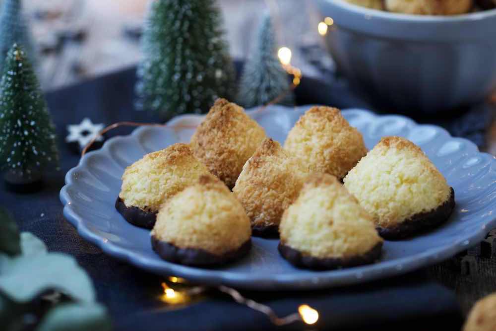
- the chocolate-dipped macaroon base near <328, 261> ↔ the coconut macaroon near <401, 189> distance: 6.2 cm.
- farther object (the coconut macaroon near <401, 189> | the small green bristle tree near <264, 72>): The small green bristle tree.
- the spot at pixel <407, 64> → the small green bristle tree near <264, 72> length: 9.3 cm.
